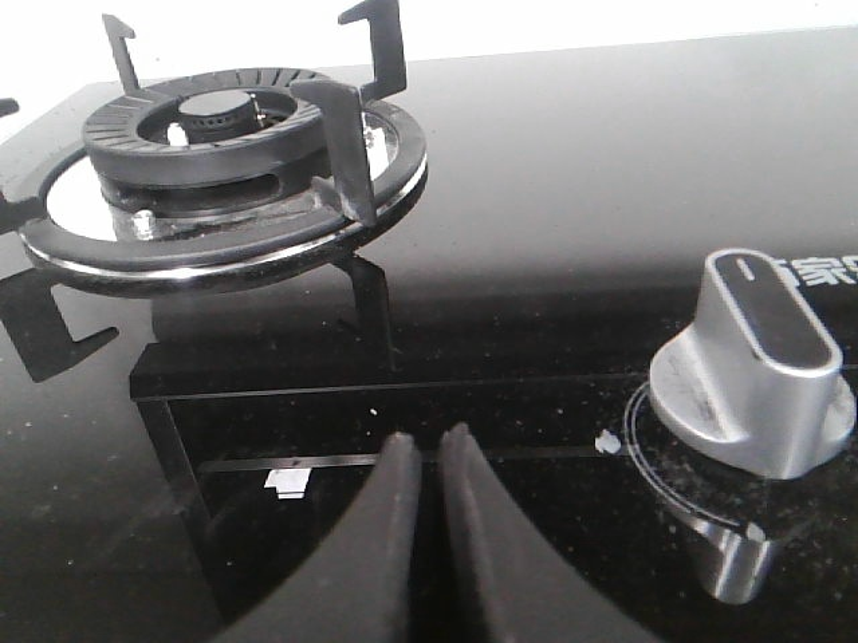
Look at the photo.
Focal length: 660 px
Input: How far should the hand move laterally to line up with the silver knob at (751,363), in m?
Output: To be in line with the silver knob at (751,363), the fingertips should slide 0.066 m to the right.
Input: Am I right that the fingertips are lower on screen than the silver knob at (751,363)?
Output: Yes.
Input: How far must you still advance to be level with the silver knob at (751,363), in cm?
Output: In the pointing direction, the distance still to close between the jaws and the silver knob at (751,363) is 2.3 cm.
